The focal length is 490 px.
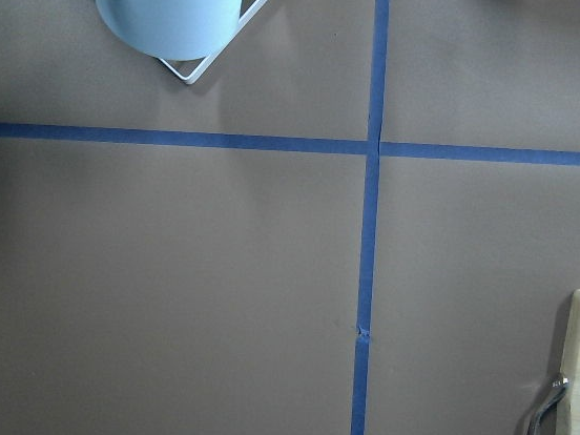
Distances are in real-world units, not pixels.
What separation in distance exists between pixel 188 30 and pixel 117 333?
0.218m

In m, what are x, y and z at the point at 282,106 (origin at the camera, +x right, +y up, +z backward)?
(-0.006, 0.078, -0.347)

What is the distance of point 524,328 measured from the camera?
35.6cm

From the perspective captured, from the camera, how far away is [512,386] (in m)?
0.357

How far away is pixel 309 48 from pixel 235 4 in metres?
0.105

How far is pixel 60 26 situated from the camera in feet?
1.117

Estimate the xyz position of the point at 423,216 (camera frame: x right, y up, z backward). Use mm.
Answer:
(96, 0, -352)

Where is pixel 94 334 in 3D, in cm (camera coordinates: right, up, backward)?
(-14.1, -8.4, -34.6)

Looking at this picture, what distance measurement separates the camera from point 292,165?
348 millimetres

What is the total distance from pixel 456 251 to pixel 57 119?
11.76 inches

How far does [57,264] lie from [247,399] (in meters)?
0.168

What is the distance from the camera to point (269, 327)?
351 millimetres

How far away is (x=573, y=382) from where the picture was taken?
34.4cm

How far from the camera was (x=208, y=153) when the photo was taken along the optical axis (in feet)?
1.136

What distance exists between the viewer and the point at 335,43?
0.347 m

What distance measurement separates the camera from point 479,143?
352 mm

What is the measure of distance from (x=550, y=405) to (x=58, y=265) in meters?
0.366

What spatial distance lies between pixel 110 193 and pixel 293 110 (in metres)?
0.142
